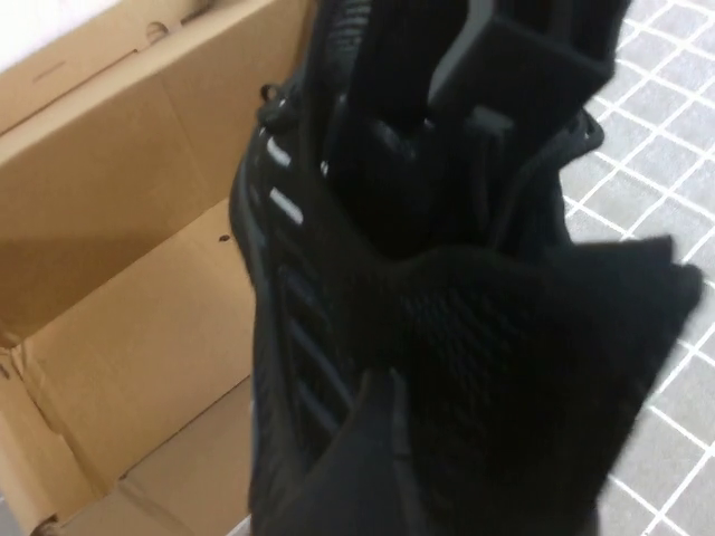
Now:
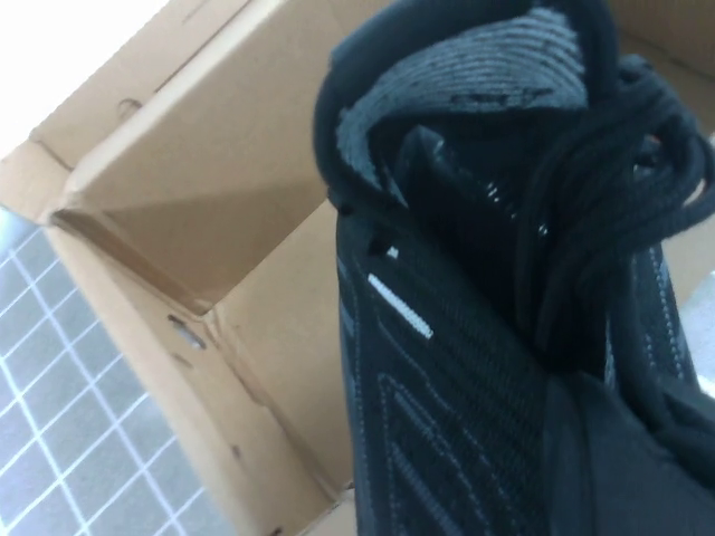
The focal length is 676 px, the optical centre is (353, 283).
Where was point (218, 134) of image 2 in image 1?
[52, 184]
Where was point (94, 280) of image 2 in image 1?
out of view
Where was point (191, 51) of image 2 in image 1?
[37, 106]
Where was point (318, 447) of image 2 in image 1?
[107, 474]
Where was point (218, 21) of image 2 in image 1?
[68, 84]
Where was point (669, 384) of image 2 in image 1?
on the gripper
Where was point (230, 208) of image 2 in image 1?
[53, 250]
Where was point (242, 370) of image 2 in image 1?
[43, 401]
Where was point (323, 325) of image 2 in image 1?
[127, 365]
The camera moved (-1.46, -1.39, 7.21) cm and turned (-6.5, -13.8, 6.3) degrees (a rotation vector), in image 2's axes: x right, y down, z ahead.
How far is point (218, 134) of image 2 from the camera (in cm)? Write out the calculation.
Match in image 1: (52, 184)
Lens distortion: small
Without the rotation = (52, 184) rotated by (6.5, 13.8, -6.3) degrees = (215, 138)
Disparity in y = 138 − 134 = 4 px, too small to triangulate
Estimated depth ≈ 36.5 cm
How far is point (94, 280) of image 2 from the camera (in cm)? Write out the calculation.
Match in image 1: out of view, so can't triangulate
Estimated depth ≈ 32.2 cm
